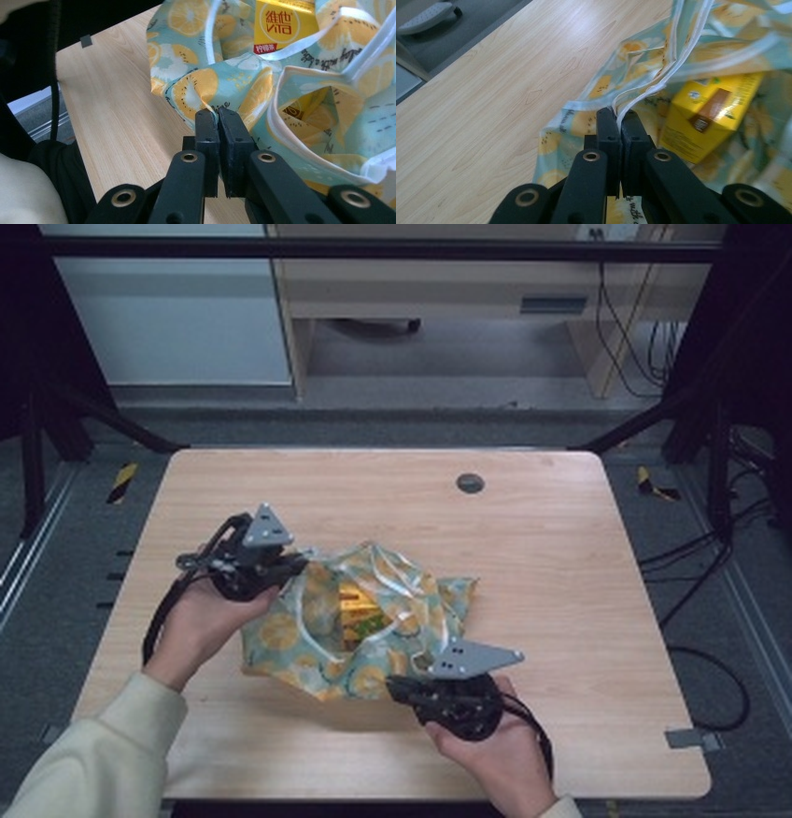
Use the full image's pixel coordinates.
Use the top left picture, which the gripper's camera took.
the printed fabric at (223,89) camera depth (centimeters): 11.9
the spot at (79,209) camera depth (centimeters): 26.5
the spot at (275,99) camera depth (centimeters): 9.8
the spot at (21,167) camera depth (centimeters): 27.9
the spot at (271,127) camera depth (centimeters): 9.7
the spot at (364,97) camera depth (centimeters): 10.1
